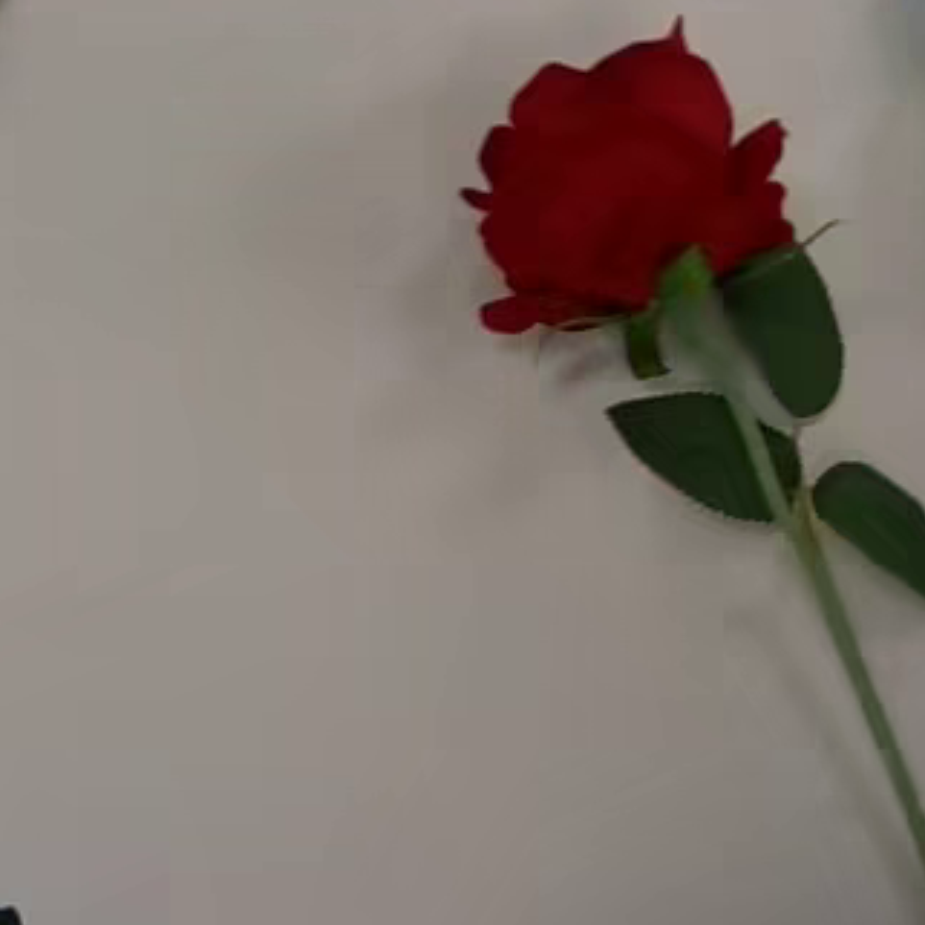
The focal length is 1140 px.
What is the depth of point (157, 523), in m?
0.302
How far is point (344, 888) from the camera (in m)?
0.290
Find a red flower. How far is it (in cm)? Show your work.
Location: (595, 191)
Endpoints: (482, 224), (780, 126)
Span in the image = √((780 − 482)² + (224 − 126)²) = 314 px
Physical span ≈ 8.3 cm
Depth = focal length × physical span / span in the image = 1140 × 8.3 / 314 = 30.1 cm
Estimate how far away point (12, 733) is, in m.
0.286
